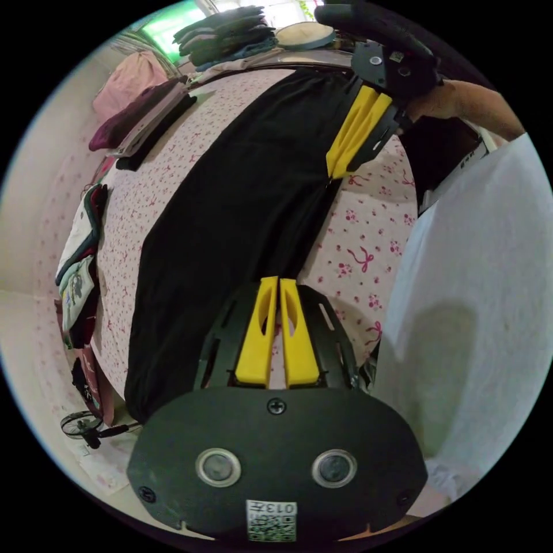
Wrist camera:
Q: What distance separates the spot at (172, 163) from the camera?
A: 0.323 m
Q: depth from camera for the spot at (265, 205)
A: 0.226 m
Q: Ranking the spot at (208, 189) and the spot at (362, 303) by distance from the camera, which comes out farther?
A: the spot at (208, 189)
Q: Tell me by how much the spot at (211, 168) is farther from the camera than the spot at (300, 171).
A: 0.039 m
